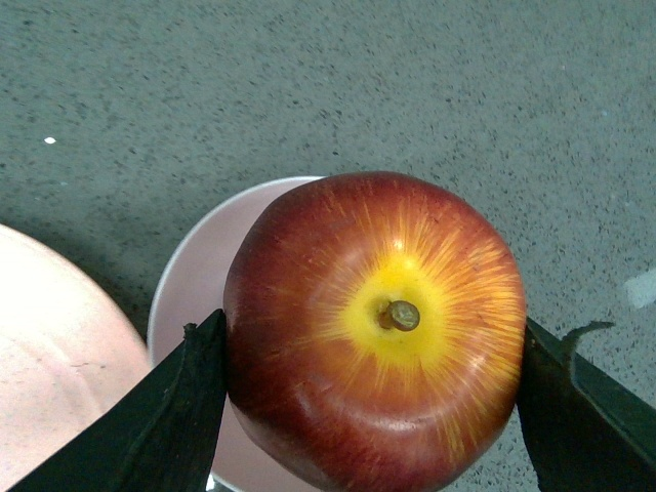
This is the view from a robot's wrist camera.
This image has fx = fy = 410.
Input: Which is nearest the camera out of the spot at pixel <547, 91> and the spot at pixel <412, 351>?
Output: The spot at pixel <412, 351> sits closer.
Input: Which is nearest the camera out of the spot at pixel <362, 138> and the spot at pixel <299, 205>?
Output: The spot at pixel <299, 205> sits closer.
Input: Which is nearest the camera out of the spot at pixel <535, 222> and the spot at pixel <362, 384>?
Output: The spot at pixel <362, 384> sits closer.
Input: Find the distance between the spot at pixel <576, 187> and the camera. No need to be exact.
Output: Estimated at 25 cm.
